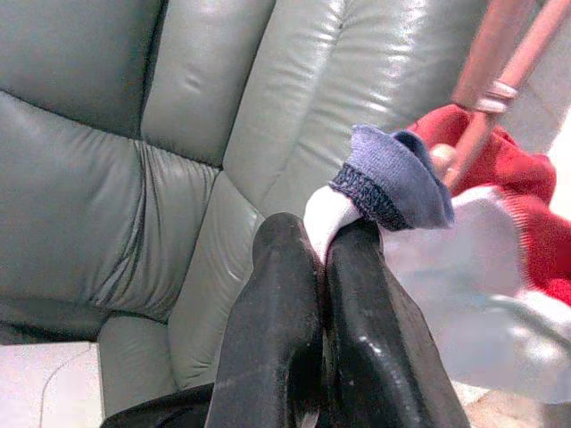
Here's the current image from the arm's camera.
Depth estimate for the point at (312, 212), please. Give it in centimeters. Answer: 8.3
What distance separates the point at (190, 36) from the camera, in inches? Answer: 32.7
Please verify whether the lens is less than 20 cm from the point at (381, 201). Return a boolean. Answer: true
